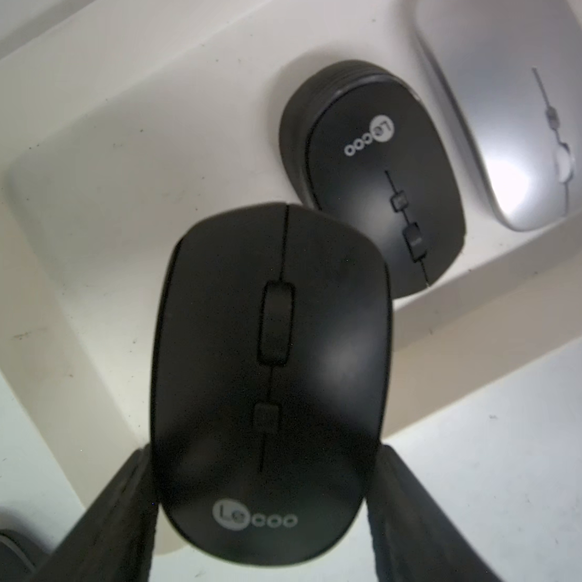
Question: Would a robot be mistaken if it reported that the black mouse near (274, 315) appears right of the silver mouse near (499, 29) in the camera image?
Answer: yes

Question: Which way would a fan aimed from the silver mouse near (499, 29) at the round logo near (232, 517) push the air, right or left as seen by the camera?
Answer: left

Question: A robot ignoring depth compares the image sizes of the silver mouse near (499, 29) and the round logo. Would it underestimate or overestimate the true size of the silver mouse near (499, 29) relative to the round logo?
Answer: underestimate

